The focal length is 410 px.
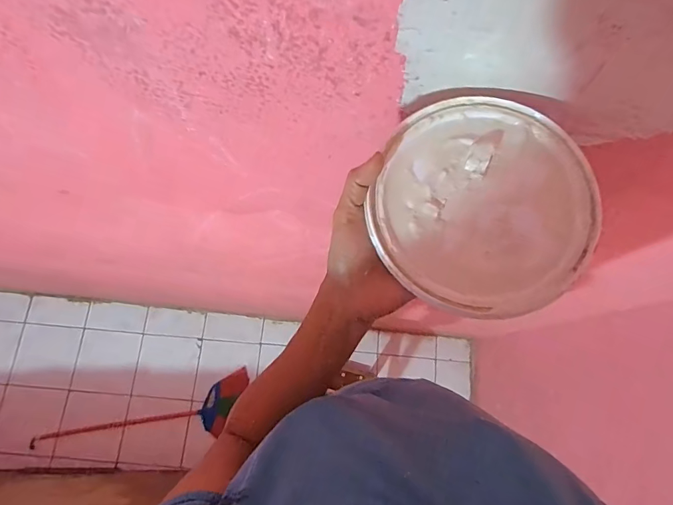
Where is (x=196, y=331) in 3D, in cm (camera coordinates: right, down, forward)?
(-77.4, 43.9, 226.4)

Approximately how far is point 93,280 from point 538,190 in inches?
68.77

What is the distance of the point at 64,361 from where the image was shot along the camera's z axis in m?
2.24

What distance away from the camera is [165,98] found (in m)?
0.42

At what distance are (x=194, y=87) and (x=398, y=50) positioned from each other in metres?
0.20

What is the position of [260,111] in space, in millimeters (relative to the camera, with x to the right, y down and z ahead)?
(-79, -146, 422)

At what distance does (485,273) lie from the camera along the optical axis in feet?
1.03

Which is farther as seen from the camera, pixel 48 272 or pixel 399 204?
pixel 48 272

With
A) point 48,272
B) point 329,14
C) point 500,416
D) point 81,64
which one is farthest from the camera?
point 500,416

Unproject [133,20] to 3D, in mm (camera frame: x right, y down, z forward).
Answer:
(-159, -182, 322)

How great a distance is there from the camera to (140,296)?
1.75 metres

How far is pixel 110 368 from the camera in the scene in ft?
7.33

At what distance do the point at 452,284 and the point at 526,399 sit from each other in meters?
1.62

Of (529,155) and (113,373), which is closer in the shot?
(529,155)

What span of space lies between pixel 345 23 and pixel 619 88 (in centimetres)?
23.3

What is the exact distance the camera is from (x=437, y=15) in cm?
28.7

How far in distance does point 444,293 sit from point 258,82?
25.3cm

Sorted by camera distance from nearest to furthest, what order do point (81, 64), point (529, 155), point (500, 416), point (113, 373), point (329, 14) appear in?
point (329, 14) < point (529, 155) < point (81, 64) < point (500, 416) < point (113, 373)

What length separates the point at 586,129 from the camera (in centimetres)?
38.7

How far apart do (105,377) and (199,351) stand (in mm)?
526

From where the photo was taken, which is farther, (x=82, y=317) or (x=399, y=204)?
(x=82, y=317)

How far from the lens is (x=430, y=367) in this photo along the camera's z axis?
225.4cm

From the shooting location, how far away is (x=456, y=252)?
0.32 m
